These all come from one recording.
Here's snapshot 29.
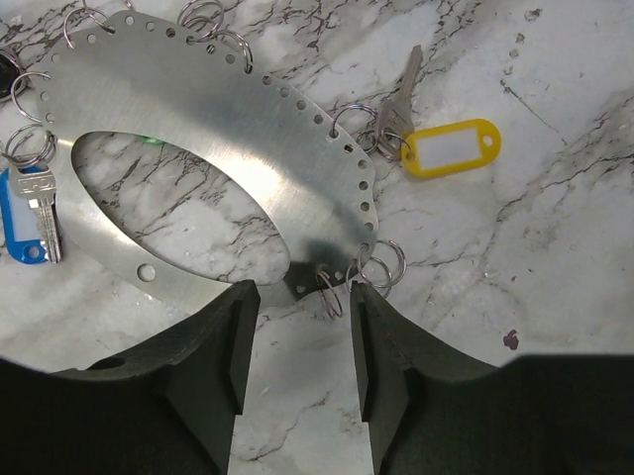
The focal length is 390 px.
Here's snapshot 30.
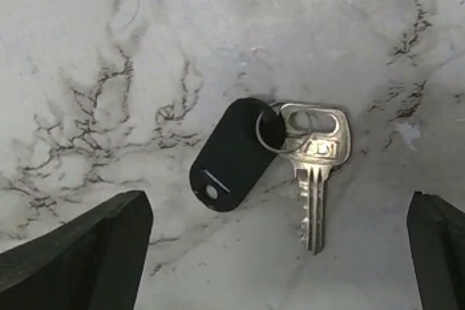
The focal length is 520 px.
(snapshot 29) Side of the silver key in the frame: left.
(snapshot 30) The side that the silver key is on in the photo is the right.
